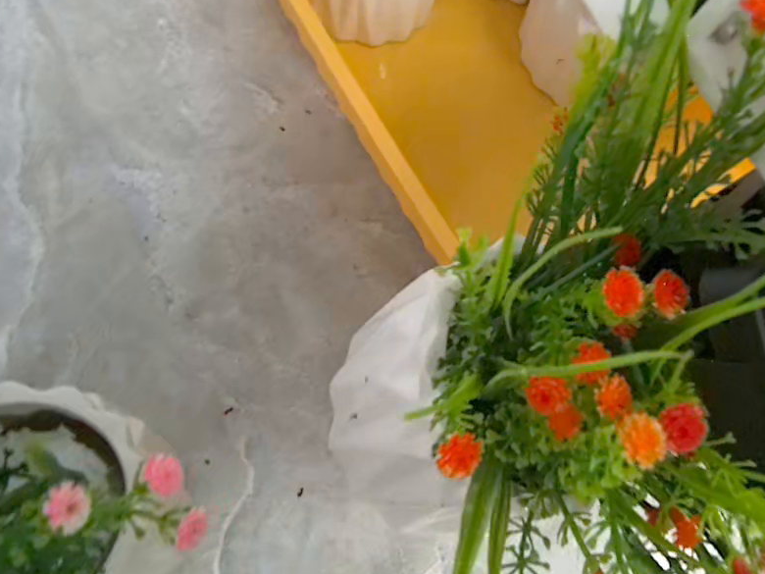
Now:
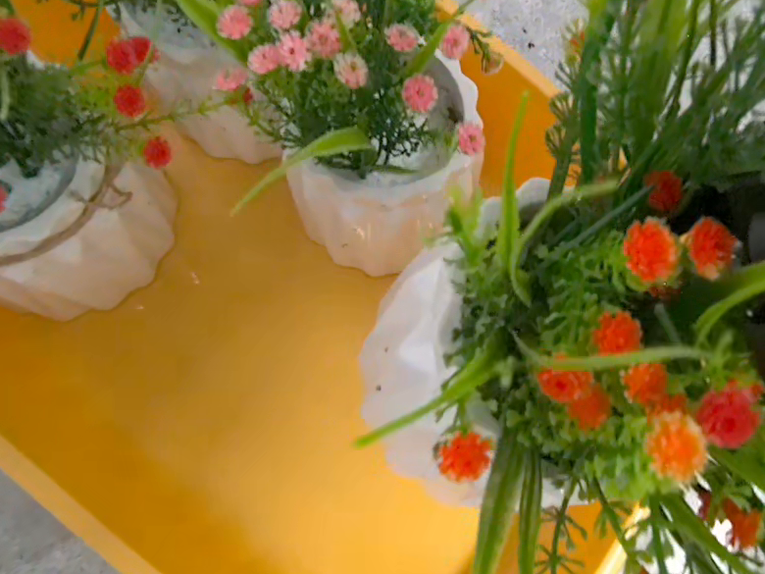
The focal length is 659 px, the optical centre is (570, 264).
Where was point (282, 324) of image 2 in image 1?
[487, 108]
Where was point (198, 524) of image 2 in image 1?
[395, 213]
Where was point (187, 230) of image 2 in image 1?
[437, 18]
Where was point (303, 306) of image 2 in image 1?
[504, 103]
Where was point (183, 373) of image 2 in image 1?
[410, 109]
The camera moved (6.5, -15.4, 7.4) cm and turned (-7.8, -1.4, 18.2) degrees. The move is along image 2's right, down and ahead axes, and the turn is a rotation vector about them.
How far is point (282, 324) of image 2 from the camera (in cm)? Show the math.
Same point in image 1: (487, 108)
Lens distortion: small, but non-square pixels can throw off triangulation
Depth by eye ~ 32.7 cm
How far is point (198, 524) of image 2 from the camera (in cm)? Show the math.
Same point in image 1: (395, 213)
Lens distortion: small, but non-square pixels can throw off triangulation
Depth by eye ~ 29.5 cm
